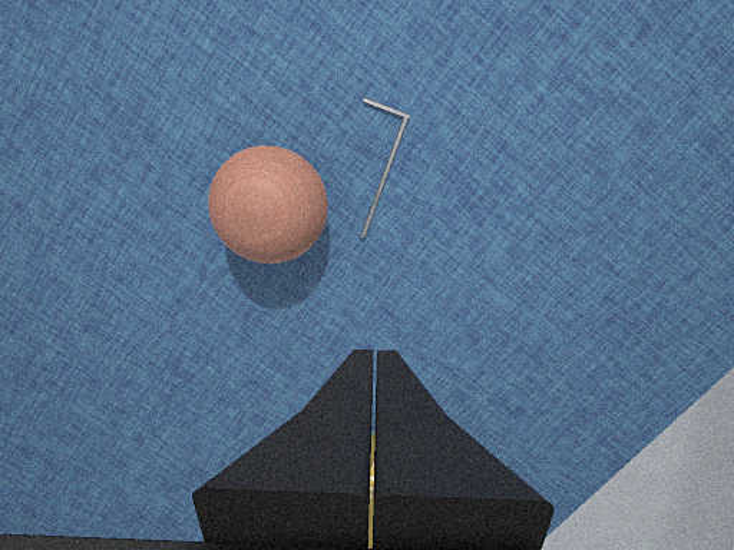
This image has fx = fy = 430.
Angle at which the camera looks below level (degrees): 75 deg
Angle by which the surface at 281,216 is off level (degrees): 24 deg
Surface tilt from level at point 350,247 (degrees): 0 deg
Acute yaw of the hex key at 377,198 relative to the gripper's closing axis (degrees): 71 deg
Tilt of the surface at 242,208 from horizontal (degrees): 10 deg
